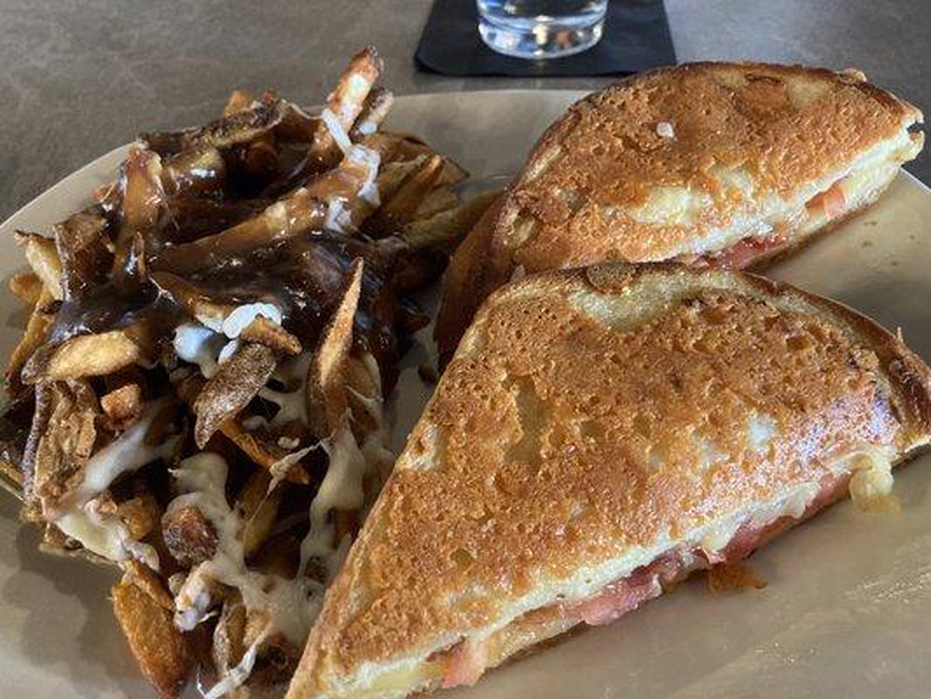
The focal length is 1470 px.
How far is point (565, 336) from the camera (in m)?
0.396
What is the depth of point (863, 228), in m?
0.461
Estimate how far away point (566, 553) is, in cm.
35.5
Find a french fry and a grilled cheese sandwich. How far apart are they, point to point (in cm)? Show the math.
French fry: at (332, 362), depth ≈ 38.7 cm
Grilled cheese sandwich: at (689, 175), depth ≈ 44.5 cm
Gap across the image ≈ 11.7 cm
Depth gap = 44.5 - 38.7 = 5.8 cm
Total distance = √(gap across the image² + depth gap²) = √(11.7² + 5.8²) = 13.1 cm
